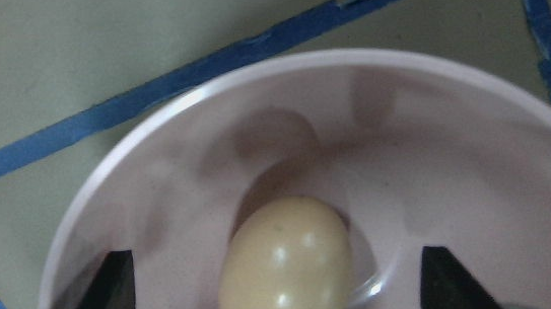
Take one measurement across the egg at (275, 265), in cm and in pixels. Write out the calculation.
Physical span: about 4.2 cm
Endpoints: (223, 265), (351, 265)
Apparent span = 351 - 223 = 128 px
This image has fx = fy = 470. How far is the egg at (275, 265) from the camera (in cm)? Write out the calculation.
Depth = focal length * physical span / apparent span = 470 * 4.2 / 128 = 15.4 cm
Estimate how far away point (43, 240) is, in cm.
18.7
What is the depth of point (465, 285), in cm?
12.0
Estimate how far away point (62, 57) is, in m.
0.173
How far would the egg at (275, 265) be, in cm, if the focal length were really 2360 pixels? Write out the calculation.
Depth = focal length * physical span / apparent span = 2360 * 4.2 / 128 = 77.4 cm
